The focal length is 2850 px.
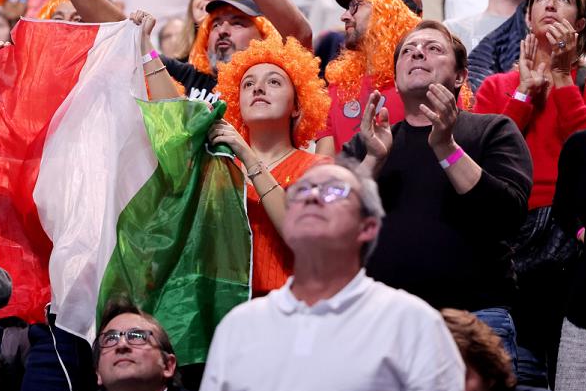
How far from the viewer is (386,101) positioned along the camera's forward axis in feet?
41.1

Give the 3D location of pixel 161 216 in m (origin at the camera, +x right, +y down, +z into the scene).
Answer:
(-0.52, 0.08, 11.36)

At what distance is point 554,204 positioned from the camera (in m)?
11.3

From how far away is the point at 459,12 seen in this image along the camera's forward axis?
16.7 m

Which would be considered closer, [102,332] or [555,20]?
[102,332]

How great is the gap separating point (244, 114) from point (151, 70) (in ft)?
1.86

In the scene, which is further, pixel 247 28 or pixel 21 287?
pixel 247 28

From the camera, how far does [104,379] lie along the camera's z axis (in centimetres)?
1075

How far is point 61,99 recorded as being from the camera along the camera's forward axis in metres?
12.2

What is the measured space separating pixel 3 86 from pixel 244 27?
1787mm

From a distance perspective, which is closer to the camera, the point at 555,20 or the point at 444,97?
the point at 444,97

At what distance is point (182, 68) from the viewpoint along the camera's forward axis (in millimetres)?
13844

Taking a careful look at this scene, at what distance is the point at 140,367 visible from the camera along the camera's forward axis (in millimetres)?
10678

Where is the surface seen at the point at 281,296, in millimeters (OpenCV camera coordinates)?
(-31, 275, 7752)

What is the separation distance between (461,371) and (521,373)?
3.82 metres

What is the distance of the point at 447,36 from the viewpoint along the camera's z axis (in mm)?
11059

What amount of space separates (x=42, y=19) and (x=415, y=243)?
406 centimetres

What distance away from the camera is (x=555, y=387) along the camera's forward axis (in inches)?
425

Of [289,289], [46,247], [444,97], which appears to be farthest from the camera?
[46,247]

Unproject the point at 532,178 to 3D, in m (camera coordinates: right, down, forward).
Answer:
(0.89, -0.06, 10.66)

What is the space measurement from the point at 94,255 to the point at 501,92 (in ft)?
7.47

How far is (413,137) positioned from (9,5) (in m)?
11.3

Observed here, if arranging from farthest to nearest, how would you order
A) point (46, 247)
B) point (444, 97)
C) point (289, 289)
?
1. point (46, 247)
2. point (444, 97)
3. point (289, 289)
